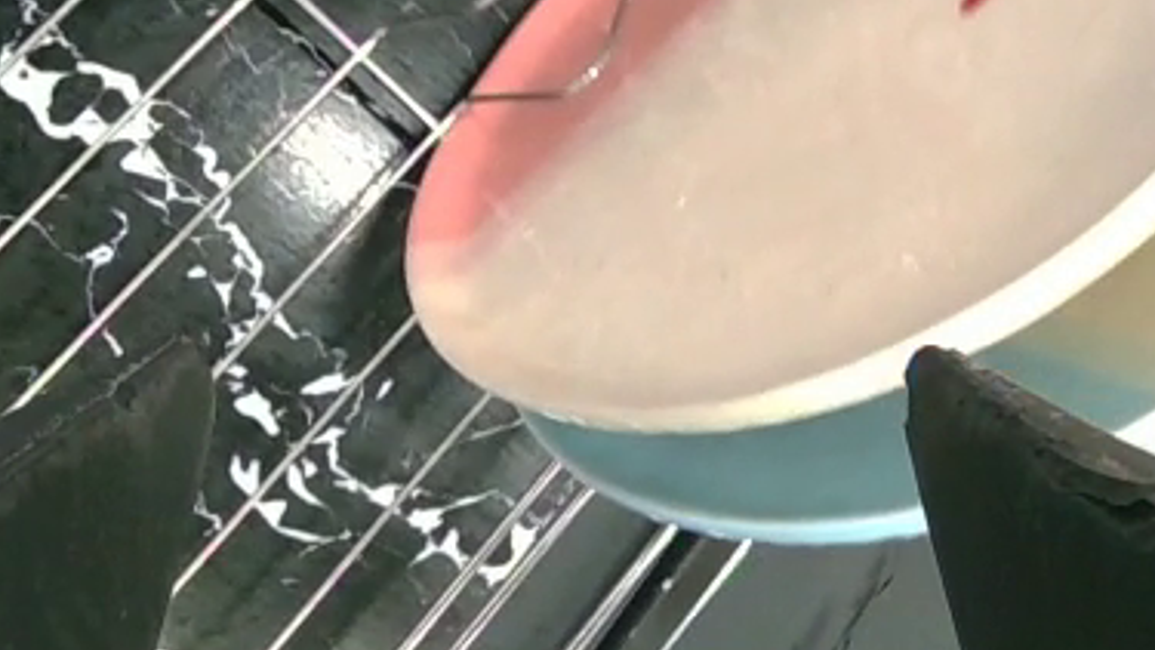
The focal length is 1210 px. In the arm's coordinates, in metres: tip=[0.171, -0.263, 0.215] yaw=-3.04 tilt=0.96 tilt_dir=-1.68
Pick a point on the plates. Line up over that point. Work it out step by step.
Plates: at (885, 72)
Where the gripper would land: (355, 315)
Error right in the picture ≈ 0.087 m
Error up in the picture ≈ 0.052 m
Picture right, in the arm's axes = (cos(yaw), sin(yaw)) = (cos(-3.04), sin(-3.04)) = (-0.995, -0.101)
Picture up, in the arm's axes = (-sin(yaw), cos(yaw)) = (0.101, -0.995)
Move = error right × picture right + error up × picture up = 0.087 × (-0.995, -0.101) + 0.052 × (0.101, -0.995) = (-0.081, -0.061) m
Target = tip + move = (0.171, -0.263) + (-0.081, -0.061) = (0.090, -0.324) m
Distance to move = √((-0.081)² + (-0.061)²) = 0.101 m
Lined up before the move (within 0.02 m)? 0.101 ≥ 0.02, so no
